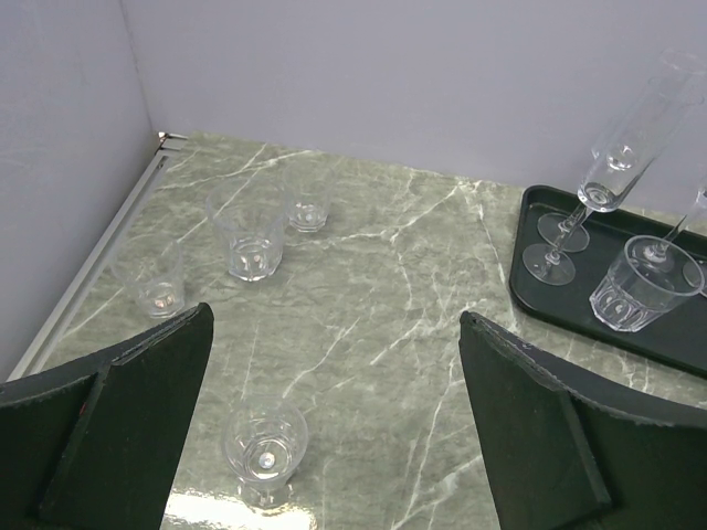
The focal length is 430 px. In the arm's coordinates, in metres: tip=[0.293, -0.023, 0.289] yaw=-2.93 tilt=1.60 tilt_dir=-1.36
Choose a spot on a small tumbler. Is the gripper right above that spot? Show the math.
Small tumbler: at (146, 264)
Where the gripper would land: (300, 505)
Offset right in the image ~ -0.196 m
Offset up in the image ~ 0.237 m
Image right, in the arm's axes = (cos(yaw), sin(yaw)) = (cos(-2.93), sin(-2.93)) = (-0.978, -0.210)
Image up, in the arm's axes = (-sin(yaw), cos(yaw)) = (0.210, -0.978)
Move = offset right * image right + offset up * image up = -0.196 * (-0.978, -0.210) + 0.237 * (0.210, -0.978) = (0.241, -0.191) m
New position = tip + move = (0.293, -0.023) + (0.241, -0.191) = (0.534, -0.214) m
Distance to move = sqrt(0.241**2 + (-0.191)**2) = 0.308 m
Lined up (within 0.02 m)? 0.308 >= 0.02, so no
